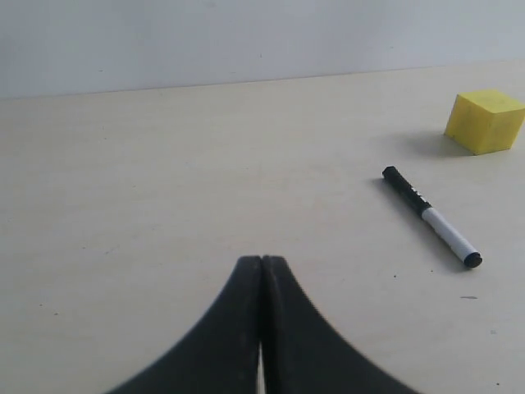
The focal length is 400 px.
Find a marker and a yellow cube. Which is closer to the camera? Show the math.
Marker: at (462, 248), depth ≈ 35.6 cm
Yellow cube: at (486, 121), depth ≈ 50.1 cm
Compare the depths: 35.6 < 50.1
Answer: marker
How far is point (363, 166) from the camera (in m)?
0.486
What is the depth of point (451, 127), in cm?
55.5
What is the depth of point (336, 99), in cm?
64.3
